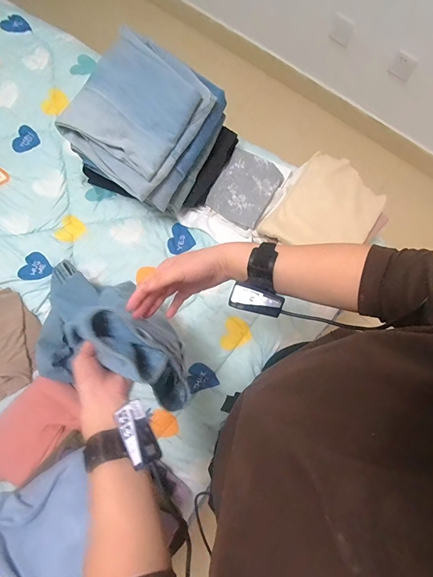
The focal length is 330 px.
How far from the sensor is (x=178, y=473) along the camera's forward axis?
30.92 inches

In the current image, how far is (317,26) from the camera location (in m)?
1.314

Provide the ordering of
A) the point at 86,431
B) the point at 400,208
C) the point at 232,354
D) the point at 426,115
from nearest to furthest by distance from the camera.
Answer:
the point at 86,431 → the point at 232,354 → the point at 426,115 → the point at 400,208

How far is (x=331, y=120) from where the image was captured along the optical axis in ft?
5.220

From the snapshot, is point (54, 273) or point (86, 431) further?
point (54, 273)

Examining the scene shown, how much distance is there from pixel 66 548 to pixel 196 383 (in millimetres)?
389

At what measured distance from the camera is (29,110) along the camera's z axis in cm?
96.6

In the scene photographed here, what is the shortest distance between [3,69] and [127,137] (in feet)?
1.958

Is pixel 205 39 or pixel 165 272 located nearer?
pixel 165 272

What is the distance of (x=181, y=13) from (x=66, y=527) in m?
2.031

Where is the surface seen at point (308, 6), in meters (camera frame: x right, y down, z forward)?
(0.356, -1.087, 1.288)

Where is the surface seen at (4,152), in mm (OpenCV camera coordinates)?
(-611, -390, 946)

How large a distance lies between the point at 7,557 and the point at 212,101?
97.0 cm

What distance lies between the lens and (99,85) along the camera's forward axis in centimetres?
71.3

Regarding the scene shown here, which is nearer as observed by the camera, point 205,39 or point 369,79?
point 369,79

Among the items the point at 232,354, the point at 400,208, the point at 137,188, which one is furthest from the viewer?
the point at 400,208

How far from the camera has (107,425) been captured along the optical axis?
0.379 meters

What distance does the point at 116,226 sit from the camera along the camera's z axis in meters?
0.912

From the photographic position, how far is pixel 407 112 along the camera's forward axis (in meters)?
1.381

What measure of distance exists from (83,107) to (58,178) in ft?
0.989

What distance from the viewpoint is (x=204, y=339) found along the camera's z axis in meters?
0.837

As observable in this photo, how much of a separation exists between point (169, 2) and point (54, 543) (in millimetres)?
2090

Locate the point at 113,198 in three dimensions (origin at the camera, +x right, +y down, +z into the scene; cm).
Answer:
(-29.5, -25.7, 93.7)
